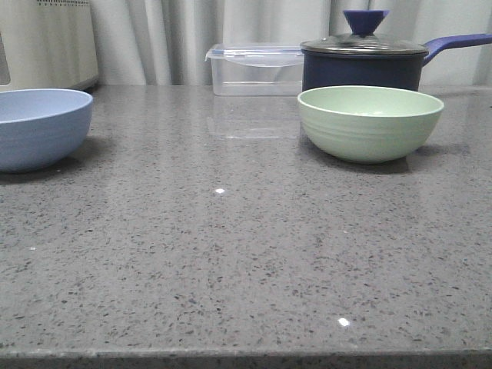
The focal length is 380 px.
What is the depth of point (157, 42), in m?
0.729
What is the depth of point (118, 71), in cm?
73.8
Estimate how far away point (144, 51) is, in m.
0.796
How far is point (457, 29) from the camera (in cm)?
73.8
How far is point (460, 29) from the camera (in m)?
0.735
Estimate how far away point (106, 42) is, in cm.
71.5
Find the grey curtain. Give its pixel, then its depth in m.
(118, 41), 0.716 m
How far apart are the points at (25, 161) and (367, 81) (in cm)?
38.6
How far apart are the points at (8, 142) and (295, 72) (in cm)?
57.3
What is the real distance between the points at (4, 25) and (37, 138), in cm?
26.2
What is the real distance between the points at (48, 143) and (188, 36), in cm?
49.8
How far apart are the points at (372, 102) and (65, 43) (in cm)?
44.6
